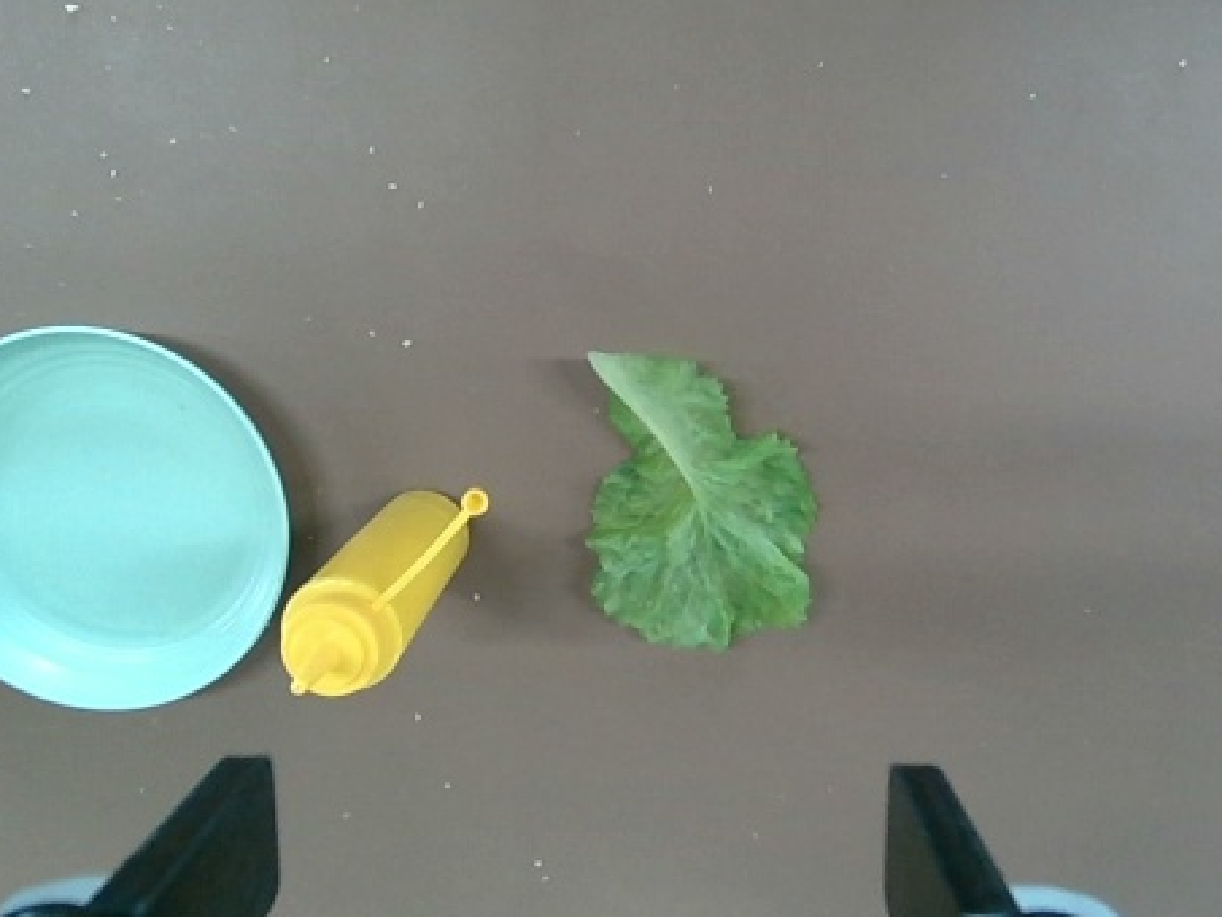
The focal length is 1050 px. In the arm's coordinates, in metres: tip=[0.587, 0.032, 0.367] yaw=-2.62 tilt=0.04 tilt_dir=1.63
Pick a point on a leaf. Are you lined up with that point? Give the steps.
Leaf: at (702, 524)
Where the gripper would land: (644, 420)
Offset right in the picture ≈ 0.029 m
Offset up in the picture ≈ -0.051 m
Picture right, in the arm's axes = (cos(yaw), sin(yaw)) = (cos(-2.62), sin(-2.62)) = (-0.867, -0.498)
Picture up, in the arm's axes = (-sin(yaw), cos(yaw)) = (0.498, -0.867)
Move = offset right × picture right + offset up × picture up = 0.029 × (-0.867, -0.498) + (-0.051) × (0.498, -0.867) = (-0.051, 0.030) m
New position = tip + move = (0.587, 0.032) + (-0.051, 0.030) = (0.536, 0.062) m
Distance to move = √((-0.051)² + 0.030²) = 0.059 m
Lined up (within 0.02 m)? 0.059 ≥ 0.02, so no
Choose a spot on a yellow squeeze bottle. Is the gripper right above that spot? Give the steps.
Yellow squeeze bottle: at (349, 621)
Where the gripper would land: (644, 420)
Offset right in the picture ≈ -0.107 m
Offset up in the picture ≈ -0.052 m
Picture right, in the arm's axes = (cos(yaw), sin(yaw)) = (cos(-2.62), sin(-2.62)) = (-0.867, -0.498)
Picture up, in the arm's axes = (-sin(yaw), cos(yaw)) = (0.498, -0.867)
Move = offset right × picture right + offset up × picture up = -0.107 × (-0.867, -0.498) + (-0.052) × (0.498, -0.867) = (0.067, 0.098) m
New position = tip + move = (0.587, 0.032) + (0.067, 0.098) = (0.654, 0.130) m
Distance to move = √(0.067² + 0.098²) = 0.119 m
Lined up (within 0.02 m)? 0.119 ≥ 0.02, so no
